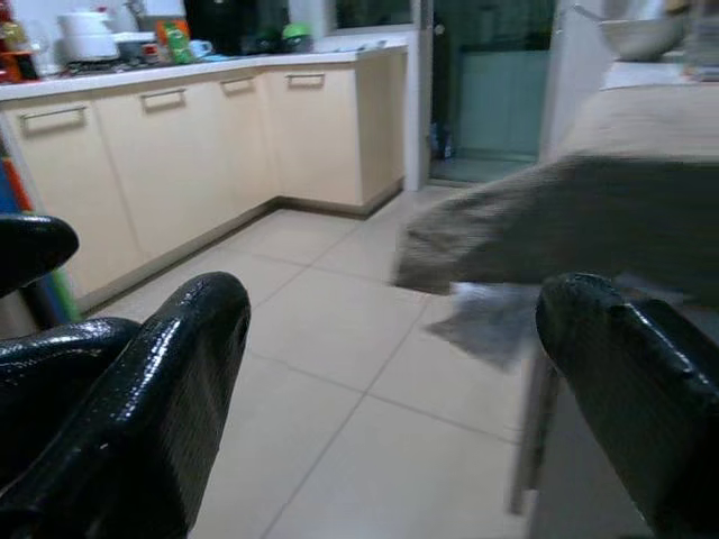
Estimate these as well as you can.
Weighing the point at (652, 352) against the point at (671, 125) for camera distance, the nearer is the point at (652, 352).
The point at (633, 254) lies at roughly 0.270 meters from the camera.
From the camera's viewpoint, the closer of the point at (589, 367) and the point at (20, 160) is the point at (589, 367).
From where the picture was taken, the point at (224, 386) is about 0.083 meters away.
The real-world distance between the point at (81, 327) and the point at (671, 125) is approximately 0.359 meters.
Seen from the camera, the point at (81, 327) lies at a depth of 0.070 meters.
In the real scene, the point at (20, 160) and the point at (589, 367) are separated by 1.544 meters, point to point.
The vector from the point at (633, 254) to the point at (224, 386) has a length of 0.266 meters.
